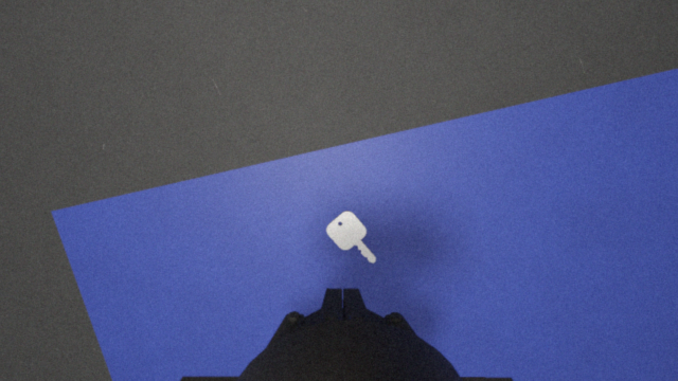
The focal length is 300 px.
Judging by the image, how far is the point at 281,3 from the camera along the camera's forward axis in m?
0.232

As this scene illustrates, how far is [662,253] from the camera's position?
263 millimetres

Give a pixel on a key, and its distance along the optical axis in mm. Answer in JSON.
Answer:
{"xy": [350, 233], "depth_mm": 252}

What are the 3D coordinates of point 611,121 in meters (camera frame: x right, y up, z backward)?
(0.225, 0.057, -0.247)

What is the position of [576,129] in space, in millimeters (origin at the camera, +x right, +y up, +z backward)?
(196, 50, -248)

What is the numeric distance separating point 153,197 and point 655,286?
44.4cm

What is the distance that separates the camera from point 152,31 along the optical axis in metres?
0.233

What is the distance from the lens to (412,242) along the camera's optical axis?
0.848ft

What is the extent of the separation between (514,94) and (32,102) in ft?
1.270

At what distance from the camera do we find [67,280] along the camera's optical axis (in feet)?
0.849

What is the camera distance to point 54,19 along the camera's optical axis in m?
0.231

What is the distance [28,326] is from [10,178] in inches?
5.16

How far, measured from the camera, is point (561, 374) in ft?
0.909

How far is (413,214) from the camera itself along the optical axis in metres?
0.255

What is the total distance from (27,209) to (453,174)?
35.8 centimetres

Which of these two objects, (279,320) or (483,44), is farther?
(279,320)

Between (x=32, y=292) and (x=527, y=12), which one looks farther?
(x=32, y=292)

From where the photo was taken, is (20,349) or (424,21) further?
(20,349)
